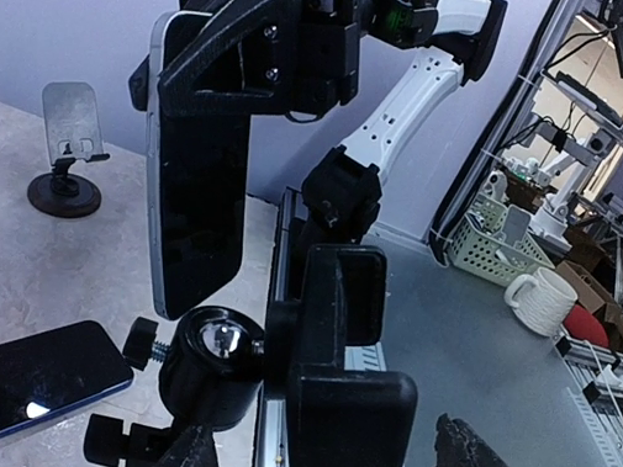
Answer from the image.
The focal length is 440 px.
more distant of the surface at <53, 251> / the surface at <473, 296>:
surface at <473, 296>
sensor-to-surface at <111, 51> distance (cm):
63
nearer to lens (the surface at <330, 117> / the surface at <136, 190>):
surface at <136, 190>
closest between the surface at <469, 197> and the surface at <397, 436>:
surface at <397, 436>
